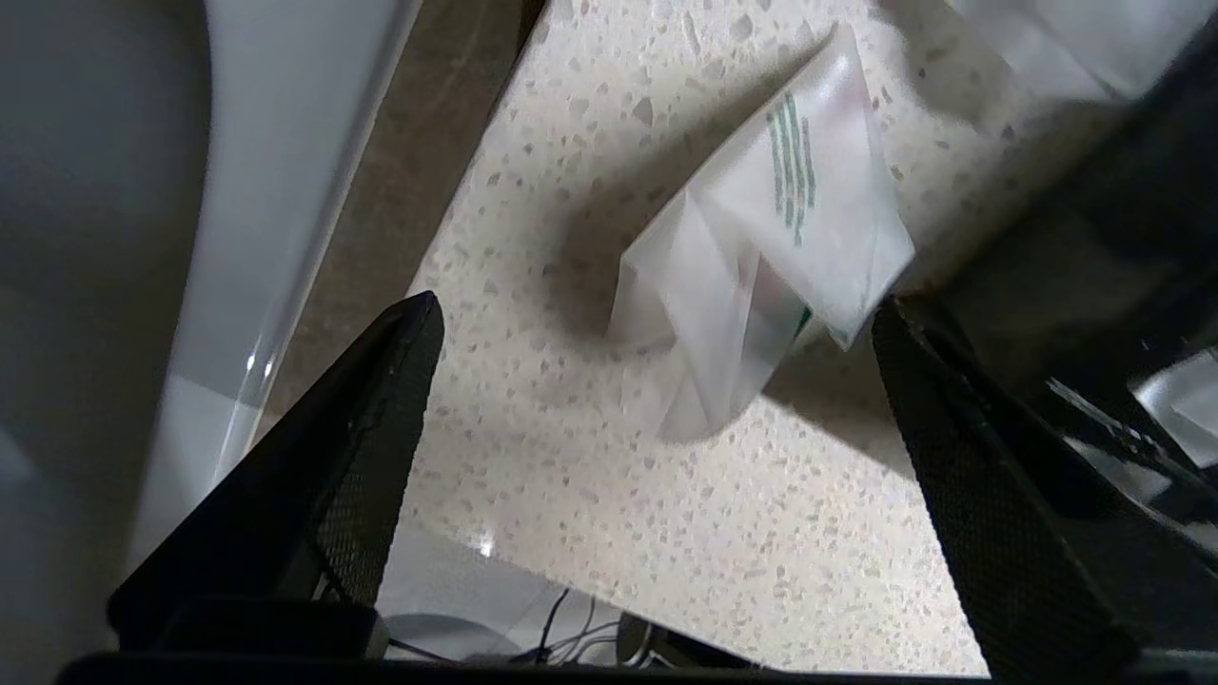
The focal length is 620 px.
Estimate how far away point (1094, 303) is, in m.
0.15
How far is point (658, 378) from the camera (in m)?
0.17
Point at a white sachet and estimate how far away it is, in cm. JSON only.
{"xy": [712, 279], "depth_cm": 11.6}
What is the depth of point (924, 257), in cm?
15.1
